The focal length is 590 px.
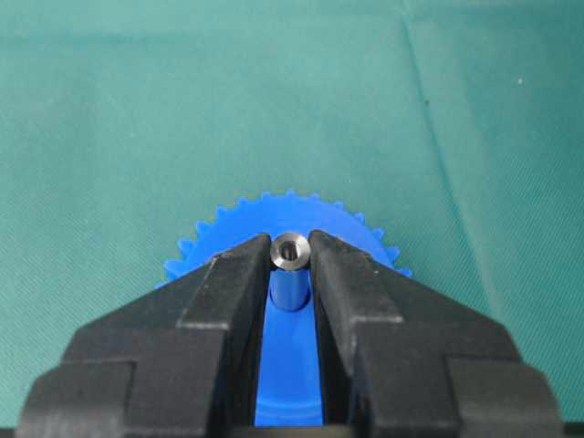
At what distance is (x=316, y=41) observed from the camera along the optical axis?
0.247m

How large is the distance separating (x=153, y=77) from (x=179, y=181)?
0.160ft

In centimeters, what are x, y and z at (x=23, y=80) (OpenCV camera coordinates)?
(-10.5, -5.8, 23.6)

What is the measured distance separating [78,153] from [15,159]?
0.024m

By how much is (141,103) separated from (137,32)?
38mm

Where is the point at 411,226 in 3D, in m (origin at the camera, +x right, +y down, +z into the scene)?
(0.045, 0.000, 0.220)

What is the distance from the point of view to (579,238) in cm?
21.8

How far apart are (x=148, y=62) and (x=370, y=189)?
0.103m

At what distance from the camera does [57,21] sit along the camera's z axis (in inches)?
9.60

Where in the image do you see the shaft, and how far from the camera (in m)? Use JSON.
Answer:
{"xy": [290, 253], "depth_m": 0.162}

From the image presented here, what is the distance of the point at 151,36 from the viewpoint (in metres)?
0.244

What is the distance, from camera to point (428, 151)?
0.232 m

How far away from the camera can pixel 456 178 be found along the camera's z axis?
228 mm

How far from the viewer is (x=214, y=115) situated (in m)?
0.227

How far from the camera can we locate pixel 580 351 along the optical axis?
0.200 meters
